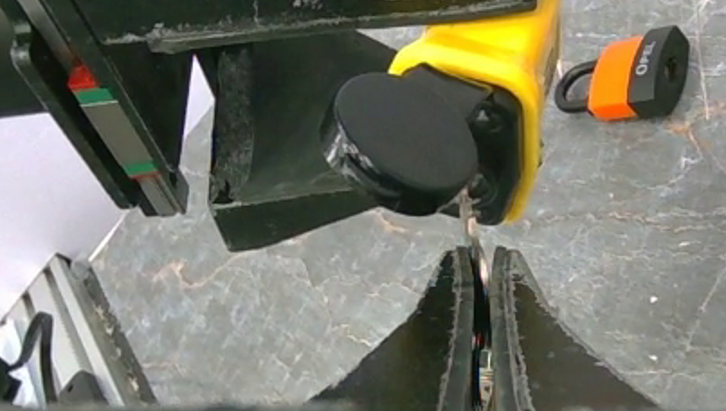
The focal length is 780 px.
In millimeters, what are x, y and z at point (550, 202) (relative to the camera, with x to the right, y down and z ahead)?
(95, -1, 384)

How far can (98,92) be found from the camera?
0.16 metres

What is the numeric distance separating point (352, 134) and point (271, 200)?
3.10 inches

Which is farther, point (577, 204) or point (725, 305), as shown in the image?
point (577, 204)

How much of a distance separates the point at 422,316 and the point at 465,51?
0.05m

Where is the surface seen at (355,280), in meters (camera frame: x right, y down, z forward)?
(-0.002, 0.043, 0.459)

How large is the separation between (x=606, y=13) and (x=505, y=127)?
1.070 feet

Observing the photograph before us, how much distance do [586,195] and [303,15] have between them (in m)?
0.26

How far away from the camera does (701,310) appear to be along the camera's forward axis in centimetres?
29.5

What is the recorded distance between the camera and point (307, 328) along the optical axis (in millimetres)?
468

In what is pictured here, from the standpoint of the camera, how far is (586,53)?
1.390 feet

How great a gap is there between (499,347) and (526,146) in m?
0.06

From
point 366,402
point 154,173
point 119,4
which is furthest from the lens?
point 154,173

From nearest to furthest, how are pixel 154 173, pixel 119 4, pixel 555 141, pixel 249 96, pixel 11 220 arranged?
1. pixel 119 4
2. pixel 154 173
3. pixel 249 96
4. pixel 555 141
5. pixel 11 220

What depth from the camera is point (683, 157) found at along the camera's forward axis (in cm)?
33.9

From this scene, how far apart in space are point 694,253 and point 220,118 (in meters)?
0.21

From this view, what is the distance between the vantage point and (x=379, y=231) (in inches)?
18.53

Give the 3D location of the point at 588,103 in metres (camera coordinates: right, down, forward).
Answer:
(0.113, -0.051, 0.378)

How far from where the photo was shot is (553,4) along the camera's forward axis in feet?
0.47

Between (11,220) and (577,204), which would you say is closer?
(577,204)

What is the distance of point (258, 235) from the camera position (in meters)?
0.20

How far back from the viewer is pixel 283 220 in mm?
195

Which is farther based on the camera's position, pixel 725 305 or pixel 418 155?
pixel 725 305
